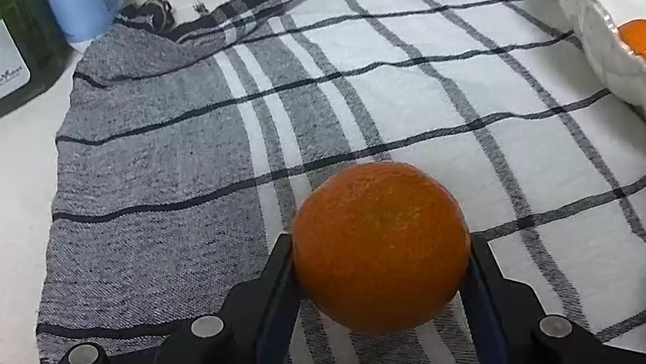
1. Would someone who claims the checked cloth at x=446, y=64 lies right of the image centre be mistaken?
No.
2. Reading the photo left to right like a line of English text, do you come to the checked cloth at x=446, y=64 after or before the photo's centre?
After.
